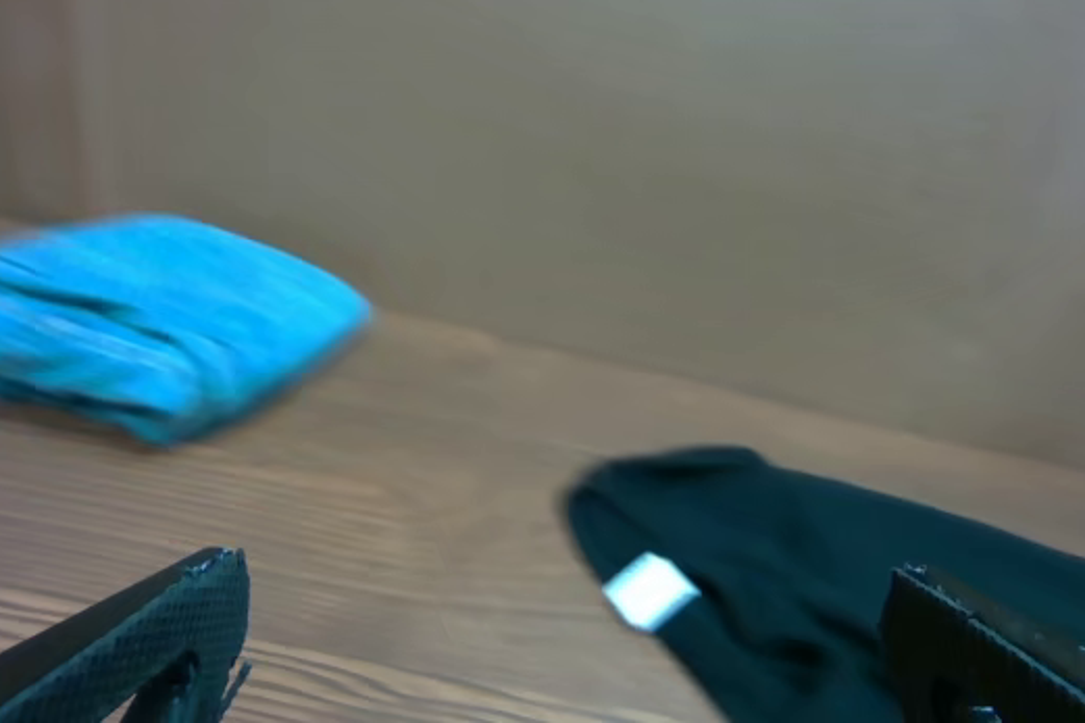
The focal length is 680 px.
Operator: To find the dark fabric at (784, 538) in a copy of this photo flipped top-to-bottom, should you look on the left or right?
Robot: right
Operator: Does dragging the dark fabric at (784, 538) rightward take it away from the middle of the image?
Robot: yes
